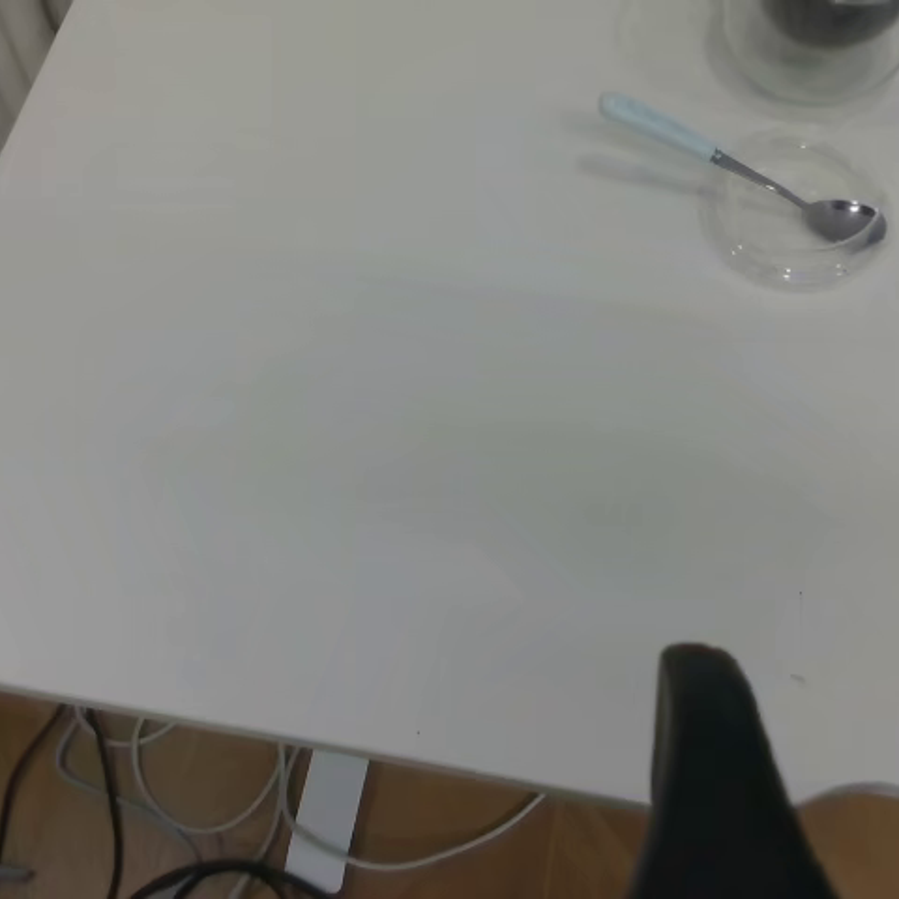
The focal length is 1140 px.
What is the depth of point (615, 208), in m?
0.56
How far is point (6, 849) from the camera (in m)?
1.16
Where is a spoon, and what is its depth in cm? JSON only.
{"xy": [836, 220], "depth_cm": 55.8}
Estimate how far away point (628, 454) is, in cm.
50.7
